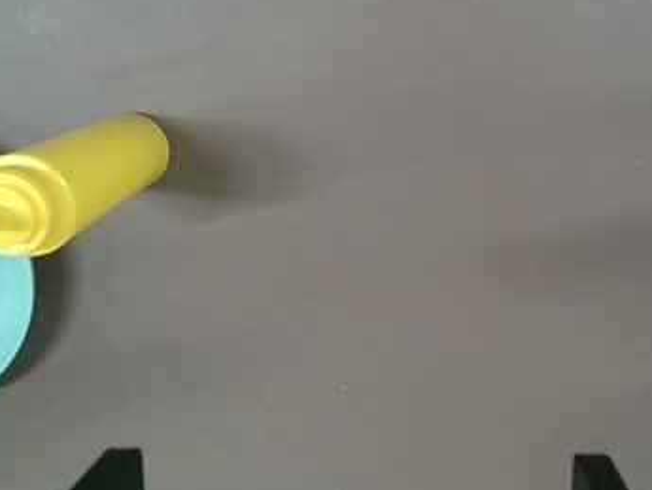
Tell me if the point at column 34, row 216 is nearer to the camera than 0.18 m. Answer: No.
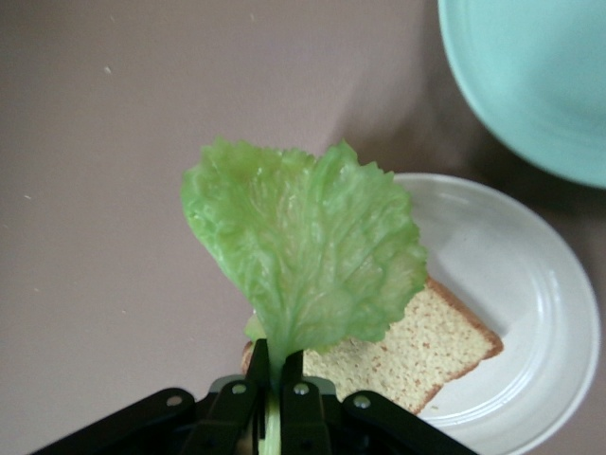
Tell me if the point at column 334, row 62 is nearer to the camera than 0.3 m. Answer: Yes.
